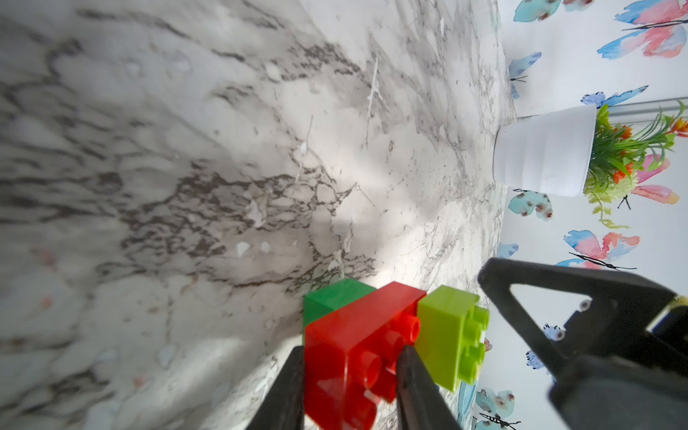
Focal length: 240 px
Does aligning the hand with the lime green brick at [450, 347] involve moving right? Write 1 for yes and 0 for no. 1
